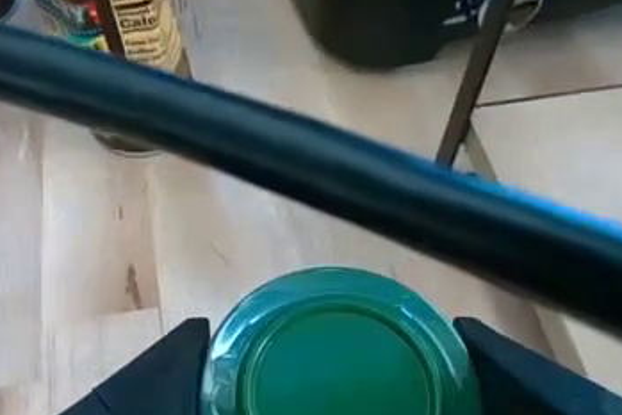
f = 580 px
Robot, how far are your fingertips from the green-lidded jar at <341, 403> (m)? about 0.027 metres
